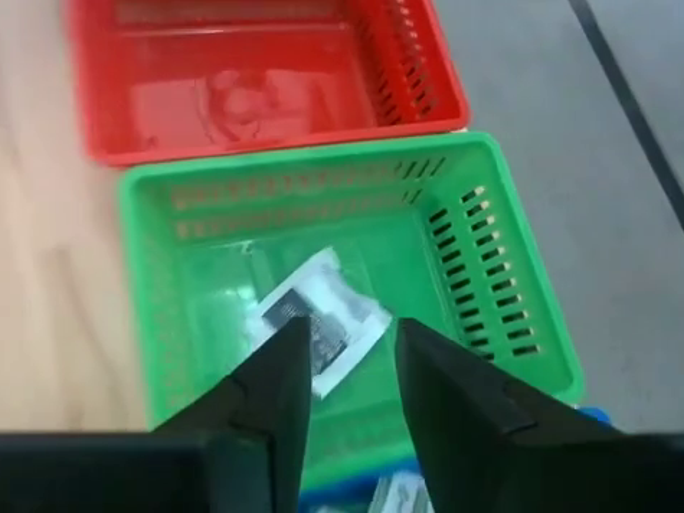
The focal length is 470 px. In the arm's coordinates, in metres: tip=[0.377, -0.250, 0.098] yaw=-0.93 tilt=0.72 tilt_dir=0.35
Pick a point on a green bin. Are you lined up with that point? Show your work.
Green bin: at (481, 254)
Where the gripper would land if lowered straight down: (277, 371)
Error right in the image ≈ 0.085 m
Error up in the image ≈ 0.049 m
Image right, in the arm's axes = (cos(yaw), sin(yaw)) = (cos(-0.93), sin(-0.93)) = (0.598, -0.802)
Image up, in the arm's axes = (-sin(yaw), cos(yaw)) = (0.802, 0.598)
Move = error right × image right + error up × image up = 0.085 × (0.598, -0.802) + 0.049 × (0.802, 0.598) = (0.090, -0.039) m
New position = tip + move = (0.377, -0.250) + (0.090, -0.039) = (0.467, -0.289) m
Distance to move = √(0.090² + (-0.039)²) = 0.098 m
Lined up (within 0.02 m)? 0.098 ≥ 0.02, so no
